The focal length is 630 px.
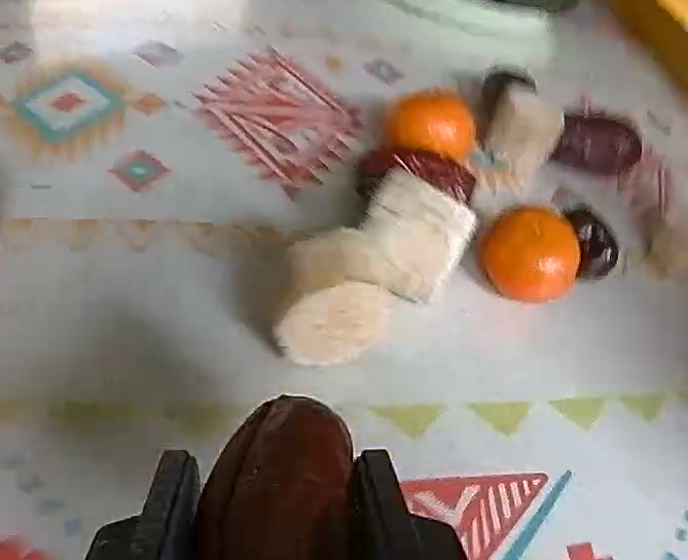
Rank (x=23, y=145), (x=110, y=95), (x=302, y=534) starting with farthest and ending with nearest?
(x=110, y=95), (x=23, y=145), (x=302, y=534)

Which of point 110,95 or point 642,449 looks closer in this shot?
point 642,449

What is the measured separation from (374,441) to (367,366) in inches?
0.98

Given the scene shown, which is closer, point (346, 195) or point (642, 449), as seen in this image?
point (642, 449)

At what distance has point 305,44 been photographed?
1.020 ft

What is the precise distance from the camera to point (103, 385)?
0.166 m

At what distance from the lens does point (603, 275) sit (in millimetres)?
229

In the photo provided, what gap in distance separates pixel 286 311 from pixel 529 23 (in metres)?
0.297

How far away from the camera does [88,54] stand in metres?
0.271

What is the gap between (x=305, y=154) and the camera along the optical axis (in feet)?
0.823

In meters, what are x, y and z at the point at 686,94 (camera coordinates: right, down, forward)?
(0.257, -0.138, 0.407)

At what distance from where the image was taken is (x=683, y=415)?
20.7 centimetres

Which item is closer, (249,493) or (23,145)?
(249,493)

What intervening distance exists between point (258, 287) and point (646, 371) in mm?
145

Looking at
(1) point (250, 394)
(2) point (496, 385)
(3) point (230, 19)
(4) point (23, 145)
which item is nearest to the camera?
(1) point (250, 394)

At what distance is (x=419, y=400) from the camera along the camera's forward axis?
187mm

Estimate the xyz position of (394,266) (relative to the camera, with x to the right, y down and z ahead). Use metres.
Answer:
(0.015, -0.004, 0.192)

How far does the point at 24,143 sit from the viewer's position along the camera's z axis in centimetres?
22.2

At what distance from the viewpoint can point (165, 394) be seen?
0.169 m

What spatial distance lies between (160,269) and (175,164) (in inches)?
2.11

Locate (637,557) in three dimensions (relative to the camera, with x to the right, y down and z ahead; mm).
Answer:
(92, 83, 167)

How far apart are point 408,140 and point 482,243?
5.1 cm

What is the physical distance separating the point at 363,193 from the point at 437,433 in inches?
3.87
